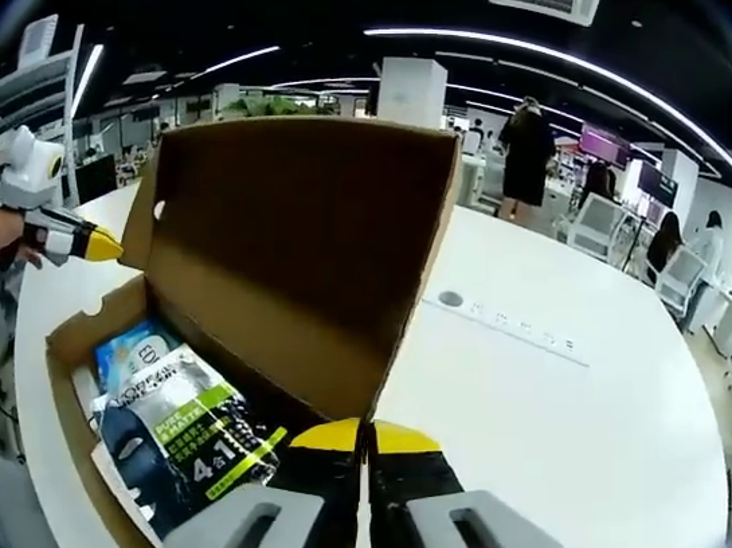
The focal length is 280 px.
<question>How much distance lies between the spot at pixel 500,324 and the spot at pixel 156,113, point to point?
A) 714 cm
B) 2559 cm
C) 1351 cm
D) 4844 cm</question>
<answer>A</answer>
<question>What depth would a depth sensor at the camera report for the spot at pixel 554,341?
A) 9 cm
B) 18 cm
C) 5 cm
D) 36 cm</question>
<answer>D</answer>
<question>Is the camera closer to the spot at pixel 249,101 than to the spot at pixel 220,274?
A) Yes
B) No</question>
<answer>B</answer>
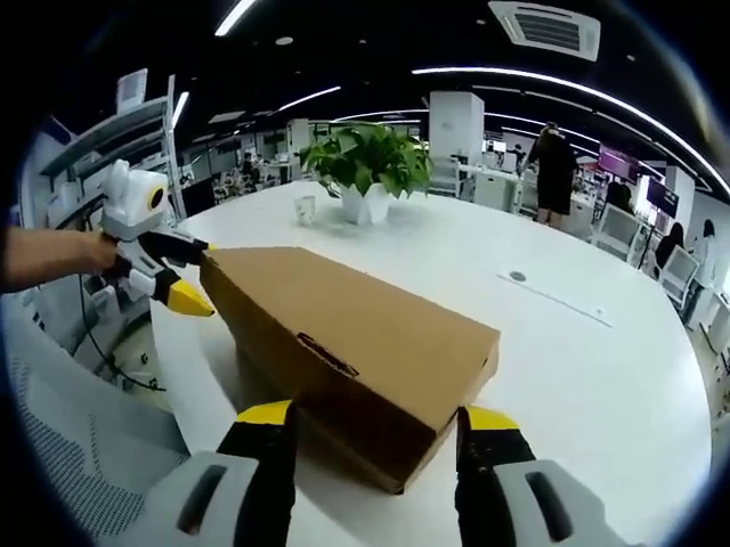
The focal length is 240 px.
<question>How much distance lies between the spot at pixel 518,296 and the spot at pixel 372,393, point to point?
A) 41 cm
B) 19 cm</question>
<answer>A</answer>
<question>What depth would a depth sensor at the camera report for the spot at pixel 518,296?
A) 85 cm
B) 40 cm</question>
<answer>B</answer>
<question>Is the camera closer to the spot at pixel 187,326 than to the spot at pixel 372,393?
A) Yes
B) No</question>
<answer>B</answer>
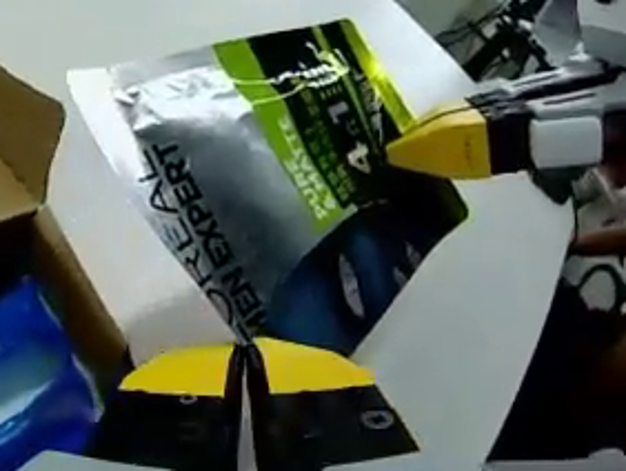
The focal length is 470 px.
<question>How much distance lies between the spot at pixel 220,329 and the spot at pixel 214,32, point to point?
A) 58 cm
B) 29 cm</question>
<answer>B</answer>
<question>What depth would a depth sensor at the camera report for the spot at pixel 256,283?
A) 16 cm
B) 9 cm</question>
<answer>A</answer>
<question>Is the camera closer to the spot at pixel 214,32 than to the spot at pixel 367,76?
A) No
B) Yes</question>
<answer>A</answer>
